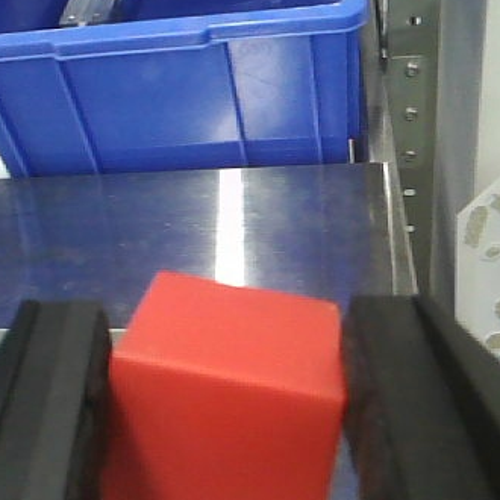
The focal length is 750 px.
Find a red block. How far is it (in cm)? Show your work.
Pixel: (225, 390)
Endpoints: (113, 402), (343, 417)
Apparent span = √((343 − 113)² + (417 − 402)²) = 230 px
Actual span ≈ 3.1 cm
Depth = focal length × actual span / apparent span = 750 × 3.1 / 230 = 10.1 cm
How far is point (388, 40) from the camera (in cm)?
69.5
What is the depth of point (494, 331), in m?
0.928
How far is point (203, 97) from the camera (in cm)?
59.8
